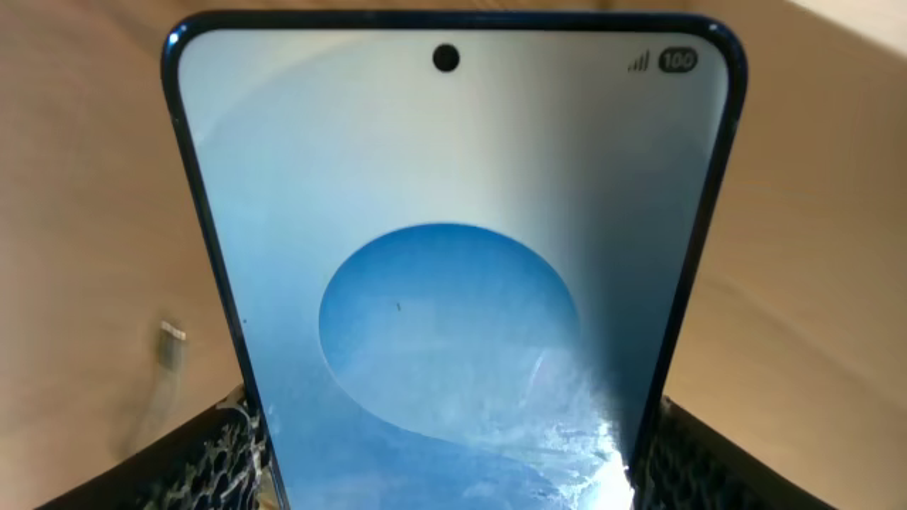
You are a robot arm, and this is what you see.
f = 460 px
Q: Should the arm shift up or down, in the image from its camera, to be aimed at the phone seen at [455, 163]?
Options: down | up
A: up
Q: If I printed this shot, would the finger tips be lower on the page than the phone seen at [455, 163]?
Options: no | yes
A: yes
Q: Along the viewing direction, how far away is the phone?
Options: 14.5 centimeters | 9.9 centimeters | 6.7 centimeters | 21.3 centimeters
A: 6.7 centimeters
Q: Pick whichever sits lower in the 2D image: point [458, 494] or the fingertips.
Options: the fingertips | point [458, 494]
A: point [458, 494]
